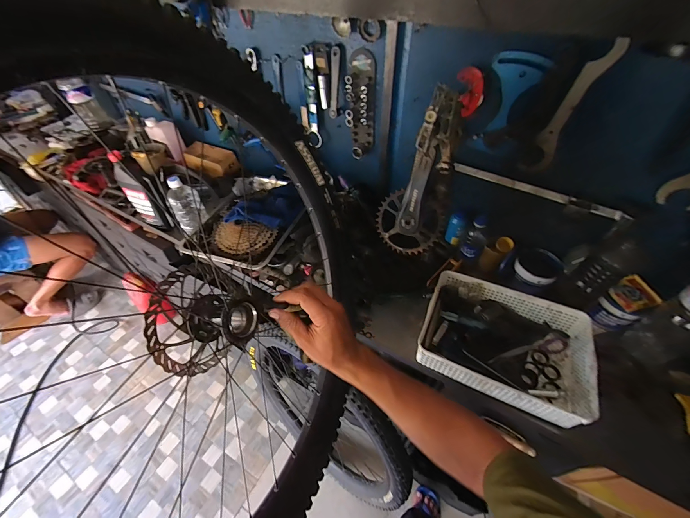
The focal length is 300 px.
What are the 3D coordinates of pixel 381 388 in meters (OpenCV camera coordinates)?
(0.050, 0.176, 0.412)

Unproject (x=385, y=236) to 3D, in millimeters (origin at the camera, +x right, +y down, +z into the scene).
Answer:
(87, -48, 653)

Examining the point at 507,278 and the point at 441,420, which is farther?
the point at 507,278

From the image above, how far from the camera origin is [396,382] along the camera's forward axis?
41.3cm

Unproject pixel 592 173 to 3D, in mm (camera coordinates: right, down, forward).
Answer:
(583, -202, 713)

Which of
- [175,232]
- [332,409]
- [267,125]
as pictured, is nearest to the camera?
[267,125]

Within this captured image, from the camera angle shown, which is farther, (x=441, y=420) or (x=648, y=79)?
(x=648, y=79)

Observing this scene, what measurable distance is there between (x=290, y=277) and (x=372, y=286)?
0.762 ft

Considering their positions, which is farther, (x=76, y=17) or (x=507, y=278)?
(x=507, y=278)

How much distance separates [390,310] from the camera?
797mm

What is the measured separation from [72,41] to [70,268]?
2.088 meters

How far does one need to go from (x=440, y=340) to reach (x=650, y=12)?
2.069 feet

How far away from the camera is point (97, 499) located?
1.201m

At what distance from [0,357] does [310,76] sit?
2.203m

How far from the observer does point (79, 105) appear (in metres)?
1.324

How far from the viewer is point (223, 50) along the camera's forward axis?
393 millimetres

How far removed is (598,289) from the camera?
0.643m

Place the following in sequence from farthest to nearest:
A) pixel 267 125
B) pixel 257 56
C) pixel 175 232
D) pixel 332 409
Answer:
pixel 175 232 > pixel 257 56 > pixel 332 409 > pixel 267 125

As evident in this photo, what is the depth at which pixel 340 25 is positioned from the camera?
0.676 meters

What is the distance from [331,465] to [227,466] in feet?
1.438

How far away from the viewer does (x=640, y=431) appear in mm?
574

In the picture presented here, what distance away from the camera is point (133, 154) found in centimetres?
119.0

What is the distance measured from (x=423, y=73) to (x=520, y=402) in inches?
28.29
